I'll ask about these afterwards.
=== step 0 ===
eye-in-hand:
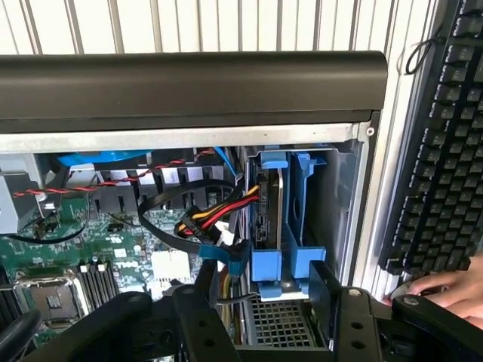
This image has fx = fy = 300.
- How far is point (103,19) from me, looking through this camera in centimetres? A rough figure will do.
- 29 centimetres
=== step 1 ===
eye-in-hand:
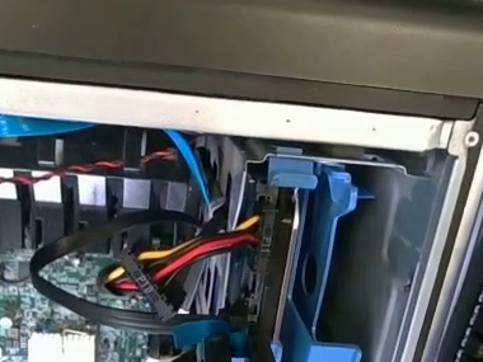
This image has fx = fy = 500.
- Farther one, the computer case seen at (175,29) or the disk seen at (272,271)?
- the disk
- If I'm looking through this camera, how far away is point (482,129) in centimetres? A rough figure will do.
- 17 centimetres
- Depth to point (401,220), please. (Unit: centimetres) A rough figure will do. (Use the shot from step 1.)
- 21 centimetres
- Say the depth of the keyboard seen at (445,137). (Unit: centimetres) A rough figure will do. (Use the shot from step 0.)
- 32 centimetres
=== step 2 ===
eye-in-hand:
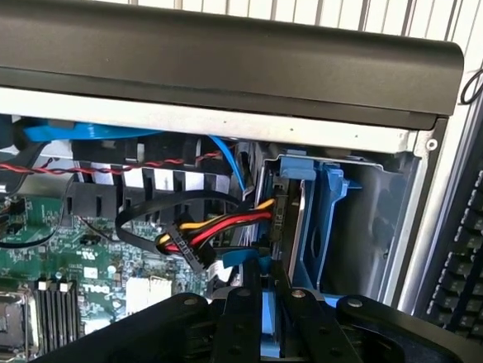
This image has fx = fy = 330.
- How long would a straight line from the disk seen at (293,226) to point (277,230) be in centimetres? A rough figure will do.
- 1 centimetre
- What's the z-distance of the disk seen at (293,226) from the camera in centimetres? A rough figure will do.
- 17 centimetres
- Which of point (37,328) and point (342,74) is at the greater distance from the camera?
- point (37,328)
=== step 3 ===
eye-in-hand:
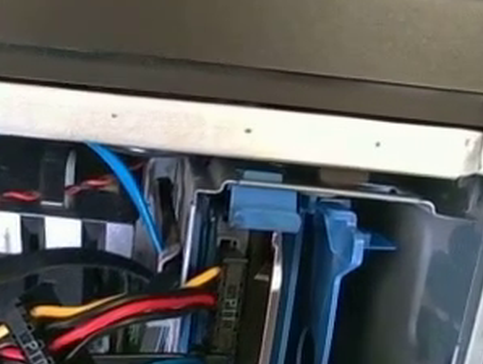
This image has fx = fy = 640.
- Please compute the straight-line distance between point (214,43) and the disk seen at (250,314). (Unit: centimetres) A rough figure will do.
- 7 centimetres
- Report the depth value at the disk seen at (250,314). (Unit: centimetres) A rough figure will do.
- 17 centimetres
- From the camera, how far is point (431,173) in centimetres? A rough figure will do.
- 15 centimetres
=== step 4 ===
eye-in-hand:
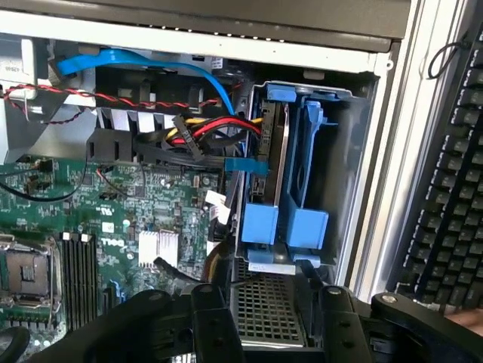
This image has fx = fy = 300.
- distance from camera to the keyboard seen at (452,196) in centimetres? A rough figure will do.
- 32 centimetres
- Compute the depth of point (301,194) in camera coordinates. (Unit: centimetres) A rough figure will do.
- 22 centimetres
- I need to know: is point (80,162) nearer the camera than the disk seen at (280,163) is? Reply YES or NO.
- NO
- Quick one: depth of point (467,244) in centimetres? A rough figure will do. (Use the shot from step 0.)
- 40 centimetres
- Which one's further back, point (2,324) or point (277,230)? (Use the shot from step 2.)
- point (2,324)
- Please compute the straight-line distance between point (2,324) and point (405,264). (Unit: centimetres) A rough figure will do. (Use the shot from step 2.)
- 39 centimetres
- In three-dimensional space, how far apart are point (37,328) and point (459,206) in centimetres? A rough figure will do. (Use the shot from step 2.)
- 45 centimetres
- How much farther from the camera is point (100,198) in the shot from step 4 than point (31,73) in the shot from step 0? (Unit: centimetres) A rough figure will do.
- 18 centimetres
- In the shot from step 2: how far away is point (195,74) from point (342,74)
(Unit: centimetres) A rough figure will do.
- 6 centimetres
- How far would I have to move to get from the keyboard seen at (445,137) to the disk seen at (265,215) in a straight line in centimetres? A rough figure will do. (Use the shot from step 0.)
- 25 centimetres
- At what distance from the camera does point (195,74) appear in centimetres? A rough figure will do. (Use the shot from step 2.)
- 13 centimetres
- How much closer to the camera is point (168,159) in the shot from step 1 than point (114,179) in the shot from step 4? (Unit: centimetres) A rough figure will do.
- 10 centimetres
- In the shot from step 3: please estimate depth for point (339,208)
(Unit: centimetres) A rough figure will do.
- 18 centimetres
